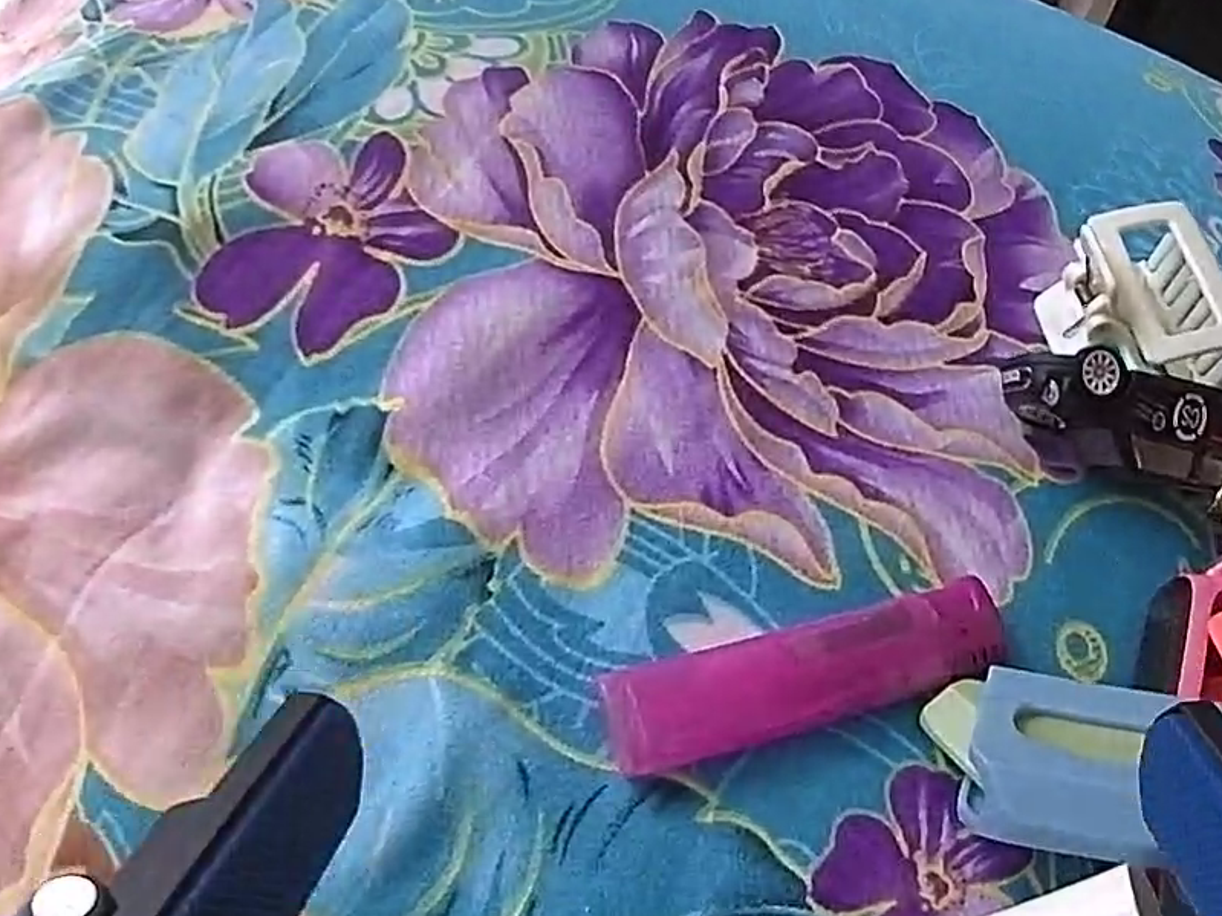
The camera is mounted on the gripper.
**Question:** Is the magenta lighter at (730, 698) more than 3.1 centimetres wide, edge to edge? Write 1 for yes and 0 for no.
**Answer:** 0

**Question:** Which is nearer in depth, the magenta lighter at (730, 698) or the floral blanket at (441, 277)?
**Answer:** the magenta lighter

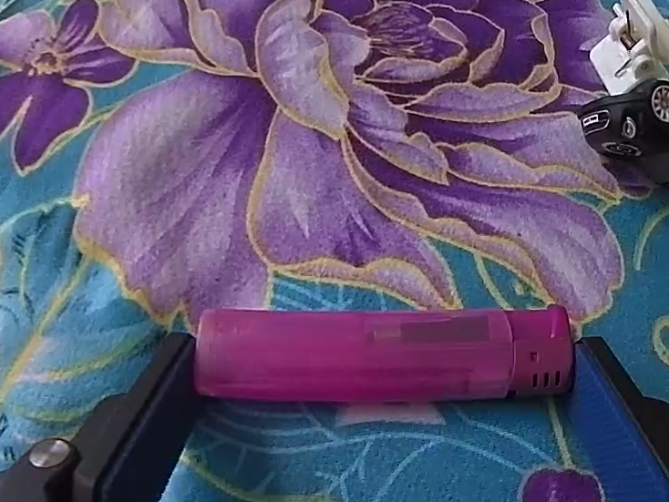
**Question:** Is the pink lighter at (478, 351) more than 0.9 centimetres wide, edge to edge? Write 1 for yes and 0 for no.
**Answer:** 1

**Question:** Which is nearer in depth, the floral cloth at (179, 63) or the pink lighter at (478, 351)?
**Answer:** the pink lighter

